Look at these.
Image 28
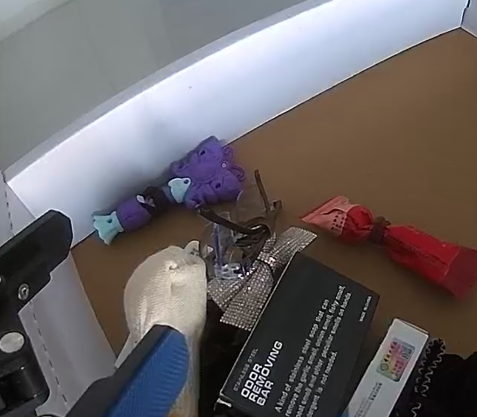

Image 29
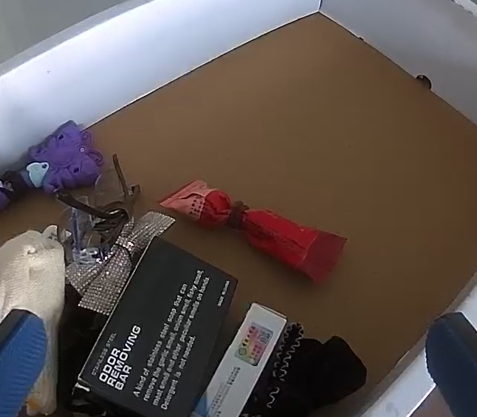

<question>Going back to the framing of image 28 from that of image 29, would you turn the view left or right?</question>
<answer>left</answer>
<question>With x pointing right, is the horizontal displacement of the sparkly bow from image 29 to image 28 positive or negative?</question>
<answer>positive</answer>
